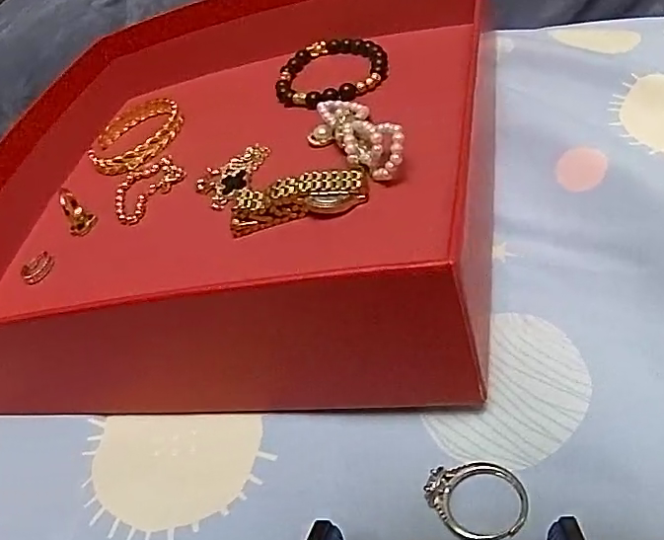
Input: Give the depth of the point at (173, 22) relative to the camera.
1. 22.2 cm
2. 50.7 cm
3. 33.5 cm
4. 76.7 cm
Output: 3.
Input: If you measured straight from the point at (173, 22) to the point at (12, 260) with a ruler, what would you get?
1. 8.1 cm
2. 2.0 cm
3. 4.0 cm
4. 16.2 cm
Output: 4.
Input: Compute the depth of the point at (604, 90) in camera coordinates.
1. 23.8 cm
2. 10.8 cm
3. 52.1 cm
Output: 1.
Input: Could you figure out which of the point at (630, 68) and the point at (343, 59) is farther away?
1. the point at (630, 68)
2. the point at (343, 59)
Output: 2.
Input: At what distance from the camera does the point at (12, 260) appear?
1. 15.3 cm
2. 28.2 cm
Output: 2.
